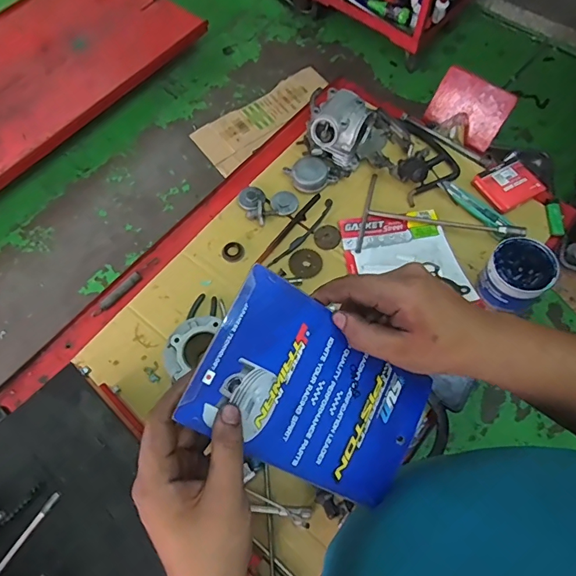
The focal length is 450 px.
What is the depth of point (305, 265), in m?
0.828
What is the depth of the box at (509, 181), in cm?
87.2
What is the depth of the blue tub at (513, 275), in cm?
75.9
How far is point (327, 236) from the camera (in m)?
0.851
